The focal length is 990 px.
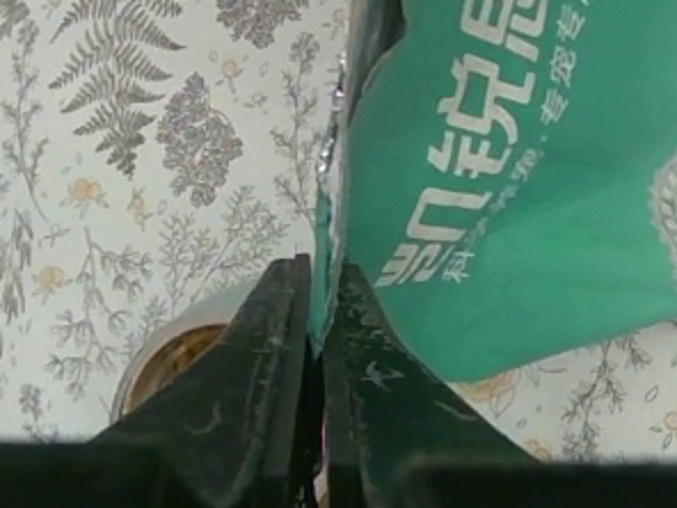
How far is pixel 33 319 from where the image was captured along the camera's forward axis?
60.6 centimetres

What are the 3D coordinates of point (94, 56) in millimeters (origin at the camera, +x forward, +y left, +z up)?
(591, 149, 121)

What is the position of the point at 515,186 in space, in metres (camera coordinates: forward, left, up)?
(0.176, -0.032, 0.012)

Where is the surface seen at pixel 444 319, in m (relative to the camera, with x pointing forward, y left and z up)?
(0.182, -0.019, -0.011)

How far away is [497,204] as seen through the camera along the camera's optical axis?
17.5 cm

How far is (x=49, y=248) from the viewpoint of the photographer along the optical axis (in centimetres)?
60.1

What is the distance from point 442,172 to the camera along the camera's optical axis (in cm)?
16.1

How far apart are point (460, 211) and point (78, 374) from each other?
46.1 cm

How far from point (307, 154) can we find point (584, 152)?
1.138 feet

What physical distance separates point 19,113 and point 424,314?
50.0 cm

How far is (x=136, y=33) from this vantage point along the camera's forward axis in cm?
57.7

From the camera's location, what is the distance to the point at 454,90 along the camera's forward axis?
0.15 m

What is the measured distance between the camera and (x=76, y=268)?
0.59 meters

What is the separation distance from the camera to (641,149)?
19.7 centimetres

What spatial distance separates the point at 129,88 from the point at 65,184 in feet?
0.24

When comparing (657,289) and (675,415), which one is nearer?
(657,289)

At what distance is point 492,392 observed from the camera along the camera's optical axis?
476 mm

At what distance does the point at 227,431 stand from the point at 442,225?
8.9cm

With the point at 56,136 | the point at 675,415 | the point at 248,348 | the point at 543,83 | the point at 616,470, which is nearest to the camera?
the point at 616,470

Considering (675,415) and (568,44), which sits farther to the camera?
(675,415)

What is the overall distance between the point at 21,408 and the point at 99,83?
0.20 metres

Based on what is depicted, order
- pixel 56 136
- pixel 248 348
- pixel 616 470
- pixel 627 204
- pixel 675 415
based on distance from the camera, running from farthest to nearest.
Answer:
pixel 56 136
pixel 675 415
pixel 627 204
pixel 248 348
pixel 616 470

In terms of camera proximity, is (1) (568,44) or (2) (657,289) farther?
(2) (657,289)
